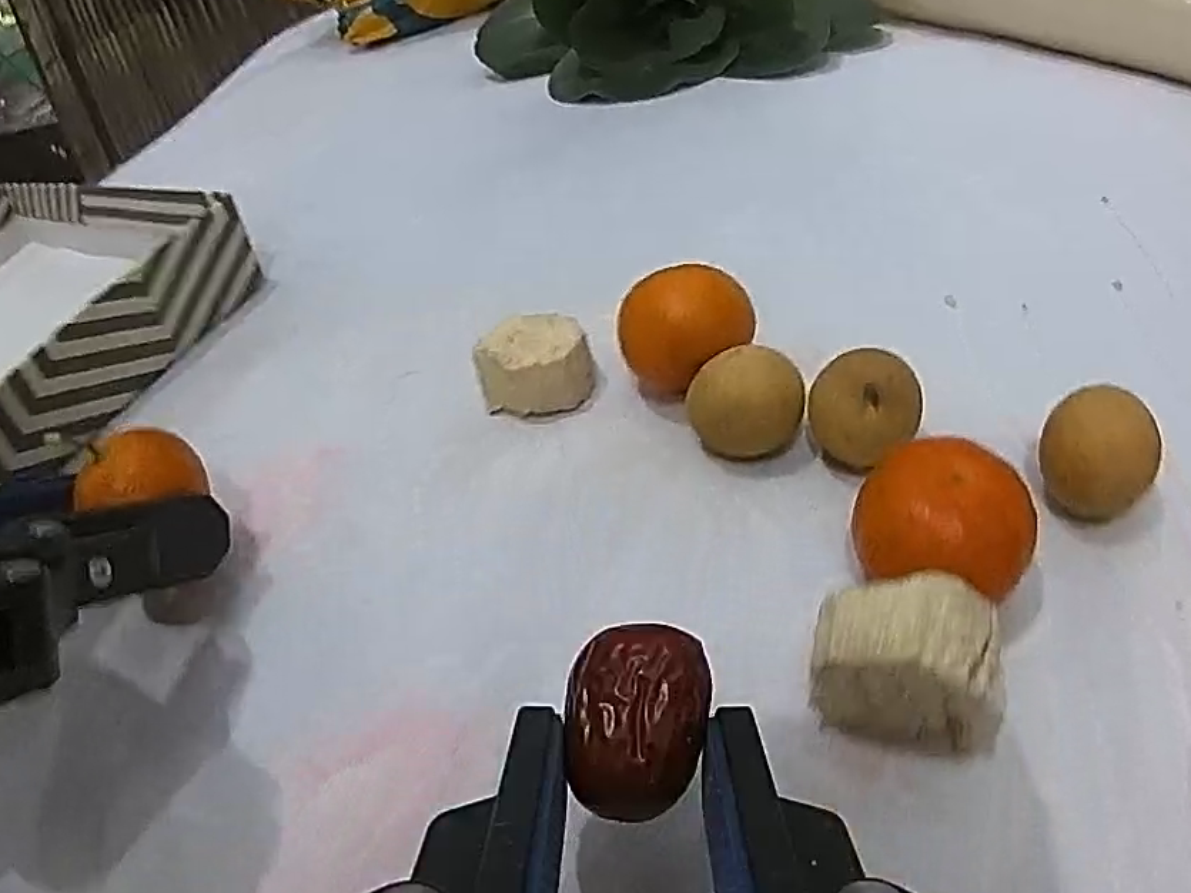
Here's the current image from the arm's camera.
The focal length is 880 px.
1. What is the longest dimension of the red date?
1.1 inches.
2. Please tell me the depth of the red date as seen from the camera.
The depth is 4.5 inches.
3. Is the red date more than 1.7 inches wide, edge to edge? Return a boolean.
false
